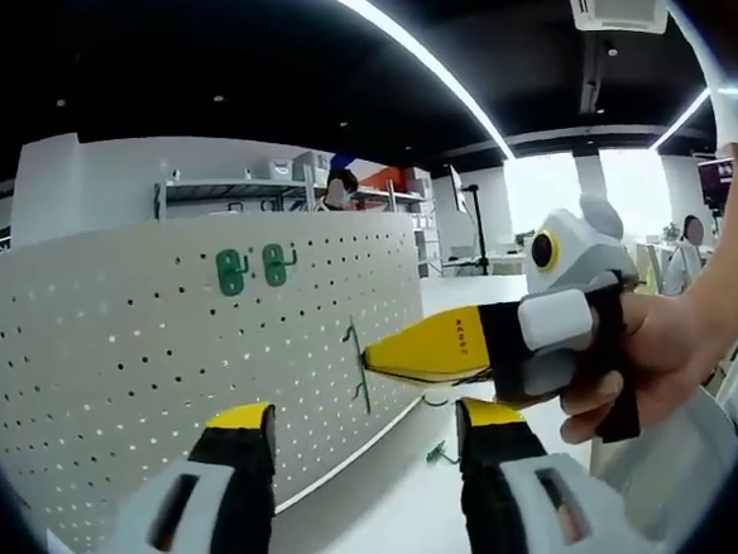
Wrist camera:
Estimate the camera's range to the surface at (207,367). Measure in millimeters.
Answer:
approx. 207 millimeters
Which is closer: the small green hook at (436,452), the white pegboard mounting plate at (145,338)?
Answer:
the white pegboard mounting plate
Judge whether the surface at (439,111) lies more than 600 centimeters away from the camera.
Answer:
no
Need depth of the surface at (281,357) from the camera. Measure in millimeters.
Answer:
approx. 272 millimeters
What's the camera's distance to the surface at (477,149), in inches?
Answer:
approx. 176.4 inches
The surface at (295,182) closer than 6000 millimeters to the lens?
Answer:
yes
